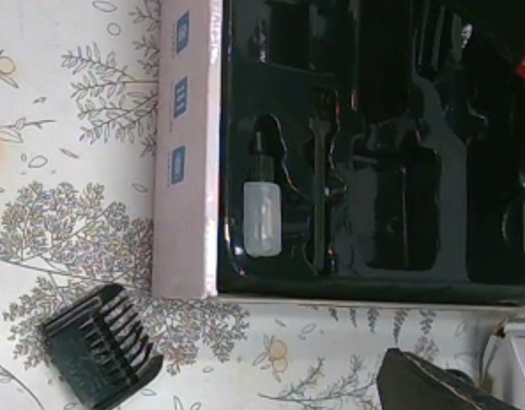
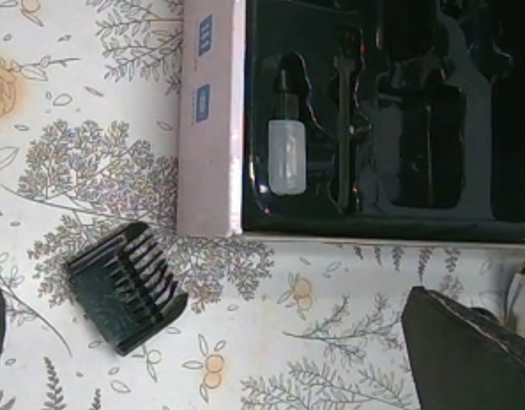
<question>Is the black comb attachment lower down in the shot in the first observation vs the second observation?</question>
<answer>yes</answer>
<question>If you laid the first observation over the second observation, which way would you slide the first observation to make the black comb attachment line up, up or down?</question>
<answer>up</answer>
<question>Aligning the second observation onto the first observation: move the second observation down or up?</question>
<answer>down</answer>
